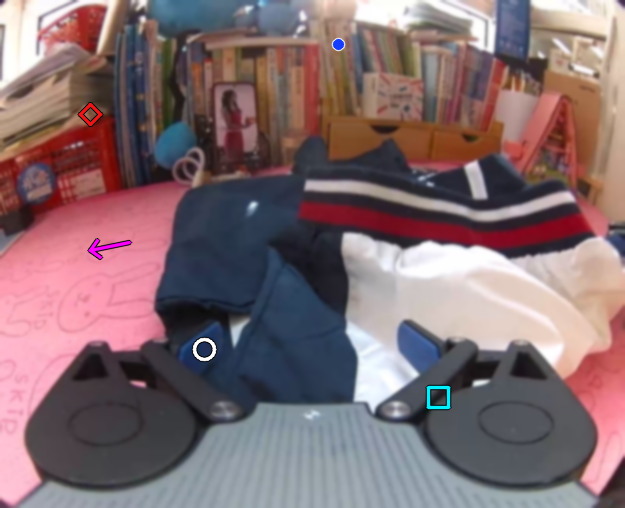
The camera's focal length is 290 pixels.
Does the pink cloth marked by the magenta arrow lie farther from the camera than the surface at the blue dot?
No.
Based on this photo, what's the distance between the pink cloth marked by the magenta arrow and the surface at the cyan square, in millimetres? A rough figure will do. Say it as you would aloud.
Three hundred fifty-one millimetres.
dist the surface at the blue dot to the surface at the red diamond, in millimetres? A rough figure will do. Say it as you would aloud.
Four hundred seventy-one millimetres.
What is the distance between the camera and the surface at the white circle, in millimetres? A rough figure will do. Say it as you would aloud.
One hundred seven millimetres.
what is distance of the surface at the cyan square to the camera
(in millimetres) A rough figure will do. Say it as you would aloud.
Sixty-four millimetres.
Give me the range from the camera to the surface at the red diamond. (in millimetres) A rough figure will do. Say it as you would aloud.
Two hundred seventy-nine millimetres.
